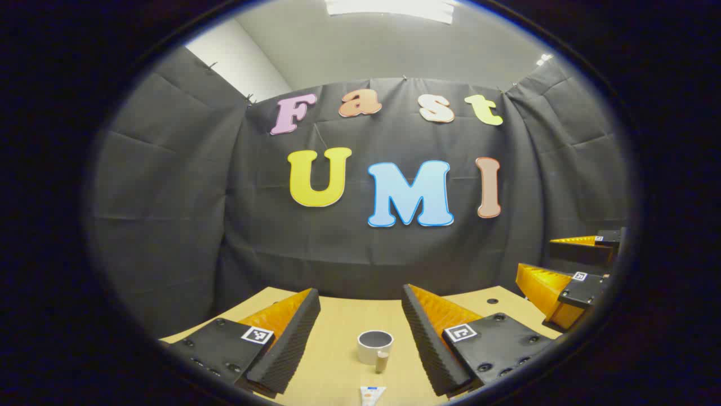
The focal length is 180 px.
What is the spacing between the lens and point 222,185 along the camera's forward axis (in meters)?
0.801

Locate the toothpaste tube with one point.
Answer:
(372, 394)

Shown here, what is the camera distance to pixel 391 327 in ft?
1.518

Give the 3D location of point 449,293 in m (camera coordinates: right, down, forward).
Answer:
(0.382, 0.415, 0.618)

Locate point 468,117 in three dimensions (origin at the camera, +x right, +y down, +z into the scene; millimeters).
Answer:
(514, -481, 630)

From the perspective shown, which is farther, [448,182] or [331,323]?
[448,182]

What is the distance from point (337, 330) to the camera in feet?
1.463

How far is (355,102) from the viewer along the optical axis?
0.711m

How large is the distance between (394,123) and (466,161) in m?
0.356

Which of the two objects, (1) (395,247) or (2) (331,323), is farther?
(1) (395,247)

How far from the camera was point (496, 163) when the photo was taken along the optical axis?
0.592m

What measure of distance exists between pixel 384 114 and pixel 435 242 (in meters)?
0.644

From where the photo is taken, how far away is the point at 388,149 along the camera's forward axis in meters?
0.682

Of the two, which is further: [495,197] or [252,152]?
[252,152]

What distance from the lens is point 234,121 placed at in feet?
2.584

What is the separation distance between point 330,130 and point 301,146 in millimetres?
156

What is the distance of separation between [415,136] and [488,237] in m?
0.567

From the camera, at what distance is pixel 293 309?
0.091m
